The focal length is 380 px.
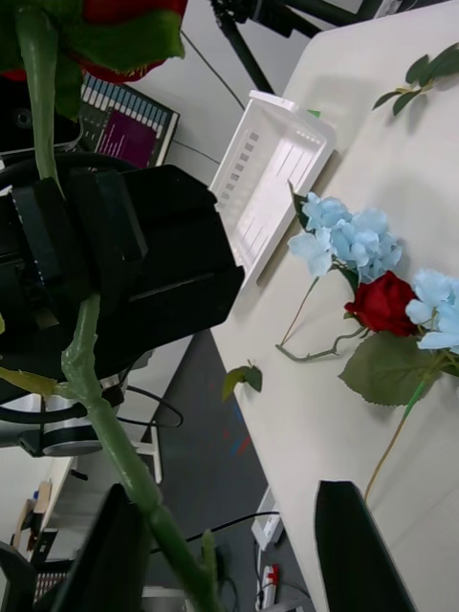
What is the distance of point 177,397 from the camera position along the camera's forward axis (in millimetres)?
3047

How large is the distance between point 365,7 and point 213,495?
2778 mm

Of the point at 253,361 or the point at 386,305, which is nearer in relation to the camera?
the point at 386,305

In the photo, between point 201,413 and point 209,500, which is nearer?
point 209,500

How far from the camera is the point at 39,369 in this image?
125 mm

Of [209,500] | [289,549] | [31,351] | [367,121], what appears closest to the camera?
[31,351]

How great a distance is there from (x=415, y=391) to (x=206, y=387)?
90.90 inches

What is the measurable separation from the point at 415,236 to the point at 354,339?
0.511ft

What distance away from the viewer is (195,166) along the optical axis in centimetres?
232.1

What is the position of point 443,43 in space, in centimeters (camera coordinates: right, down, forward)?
(30.7, -37.0, 52.2)

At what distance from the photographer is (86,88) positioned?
190.1 cm

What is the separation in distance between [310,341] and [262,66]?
2130 millimetres

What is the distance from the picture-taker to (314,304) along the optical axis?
62.1 cm

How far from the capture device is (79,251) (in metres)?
0.090

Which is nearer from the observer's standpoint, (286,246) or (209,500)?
(286,246)

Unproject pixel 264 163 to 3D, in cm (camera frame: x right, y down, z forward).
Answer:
(9.5, -34.4, 89.4)

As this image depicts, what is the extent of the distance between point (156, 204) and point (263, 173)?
0.824 meters

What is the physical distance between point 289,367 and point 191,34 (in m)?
2.101

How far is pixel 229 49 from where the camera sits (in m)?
2.075

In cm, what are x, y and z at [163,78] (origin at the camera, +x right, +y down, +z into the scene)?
(-34.1, -126.7, 206.5)

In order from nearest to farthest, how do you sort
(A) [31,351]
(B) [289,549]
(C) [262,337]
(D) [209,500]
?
(A) [31,351] < (C) [262,337] < (B) [289,549] < (D) [209,500]

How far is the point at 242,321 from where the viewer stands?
2.728 ft

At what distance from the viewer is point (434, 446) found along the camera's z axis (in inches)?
15.01
